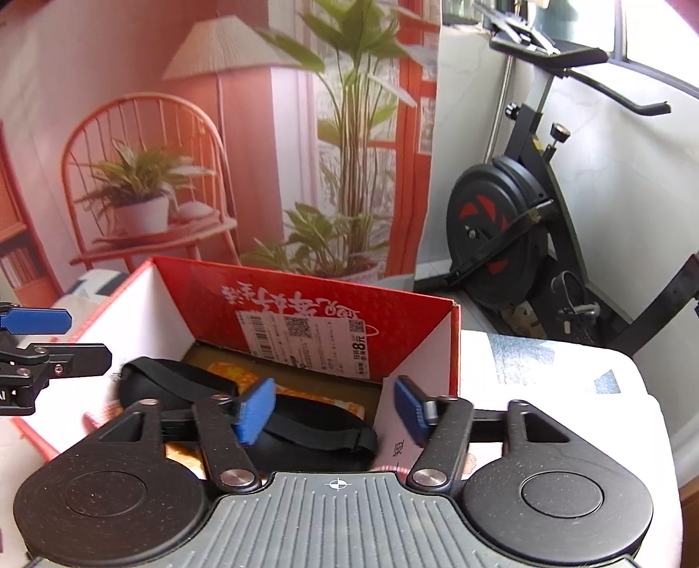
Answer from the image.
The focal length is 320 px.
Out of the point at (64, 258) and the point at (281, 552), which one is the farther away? the point at (64, 258)
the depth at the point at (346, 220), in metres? about 0.821 m
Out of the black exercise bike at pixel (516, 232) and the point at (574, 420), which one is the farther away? the black exercise bike at pixel (516, 232)
